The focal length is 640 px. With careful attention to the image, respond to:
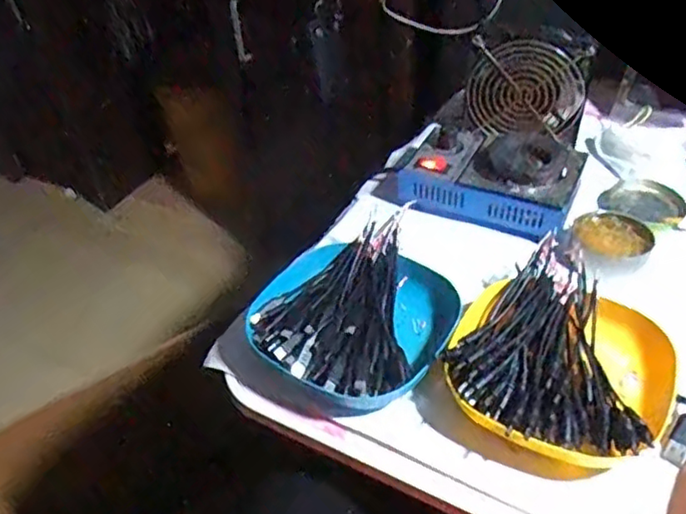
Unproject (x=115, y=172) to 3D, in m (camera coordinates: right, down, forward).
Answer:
(-0.439, -0.163, 1.237)

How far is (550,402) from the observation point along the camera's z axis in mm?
399

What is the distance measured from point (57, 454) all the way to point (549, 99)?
2.254 ft

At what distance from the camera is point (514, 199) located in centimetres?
55.2

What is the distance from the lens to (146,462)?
0.785 metres

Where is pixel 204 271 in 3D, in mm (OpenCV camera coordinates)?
(-319, 33, 1473)

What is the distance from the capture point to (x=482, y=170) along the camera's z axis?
57.3 cm

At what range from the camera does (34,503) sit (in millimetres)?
749

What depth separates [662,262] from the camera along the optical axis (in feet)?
1.731

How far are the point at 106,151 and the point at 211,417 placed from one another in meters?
0.608

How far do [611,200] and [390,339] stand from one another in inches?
11.02

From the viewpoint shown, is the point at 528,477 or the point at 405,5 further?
the point at 405,5

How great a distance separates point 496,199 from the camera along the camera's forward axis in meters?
0.556

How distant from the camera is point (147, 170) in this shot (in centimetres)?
128.0

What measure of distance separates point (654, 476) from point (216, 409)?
1.804ft

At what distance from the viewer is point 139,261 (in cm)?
136.7

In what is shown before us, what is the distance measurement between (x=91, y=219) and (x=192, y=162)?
240 millimetres

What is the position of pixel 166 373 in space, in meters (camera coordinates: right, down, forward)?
(-0.222, 0.146, 0.809)

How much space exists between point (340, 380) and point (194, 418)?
445mm

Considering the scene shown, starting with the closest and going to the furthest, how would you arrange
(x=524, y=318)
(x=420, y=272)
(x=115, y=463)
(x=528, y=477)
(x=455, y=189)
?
(x=528, y=477) → (x=524, y=318) → (x=420, y=272) → (x=455, y=189) → (x=115, y=463)

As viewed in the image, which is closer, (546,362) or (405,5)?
(546,362)

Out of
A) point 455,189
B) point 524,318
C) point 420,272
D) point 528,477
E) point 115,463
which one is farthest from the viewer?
point 115,463

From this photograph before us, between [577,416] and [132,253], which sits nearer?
[577,416]
